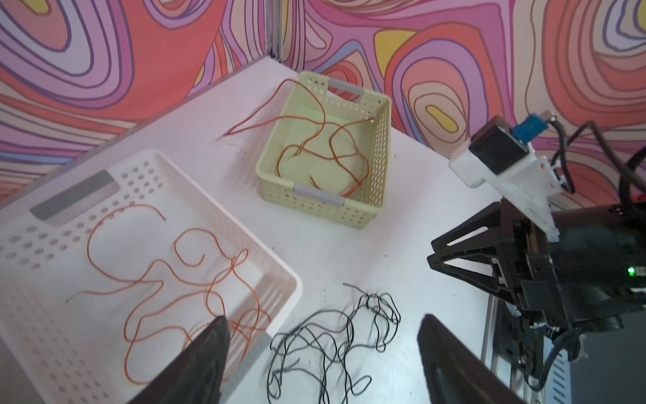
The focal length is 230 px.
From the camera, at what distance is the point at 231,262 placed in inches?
14.04

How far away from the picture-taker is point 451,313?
0.381m

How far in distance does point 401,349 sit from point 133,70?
2.114 feet

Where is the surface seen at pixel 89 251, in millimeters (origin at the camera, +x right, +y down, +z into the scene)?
(-323, 64, 326)

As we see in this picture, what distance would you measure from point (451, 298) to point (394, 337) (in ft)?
0.410

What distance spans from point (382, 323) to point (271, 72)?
0.617m

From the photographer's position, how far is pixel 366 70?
0.605m

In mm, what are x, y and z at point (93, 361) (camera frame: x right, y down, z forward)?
(-262, 170, 272)

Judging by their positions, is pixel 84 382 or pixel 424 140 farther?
pixel 424 140

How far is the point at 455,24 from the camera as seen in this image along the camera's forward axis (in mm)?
451

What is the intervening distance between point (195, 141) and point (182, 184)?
155 mm

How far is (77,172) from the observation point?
15.44 inches

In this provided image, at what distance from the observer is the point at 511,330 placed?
373 mm

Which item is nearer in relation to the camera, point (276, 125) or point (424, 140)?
point (276, 125)

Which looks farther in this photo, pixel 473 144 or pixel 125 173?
pixel 125 173

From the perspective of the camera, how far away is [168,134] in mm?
466

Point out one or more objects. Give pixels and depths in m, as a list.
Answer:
- green basket (349, 210): 0.377 m

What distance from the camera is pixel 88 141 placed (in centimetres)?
42.9
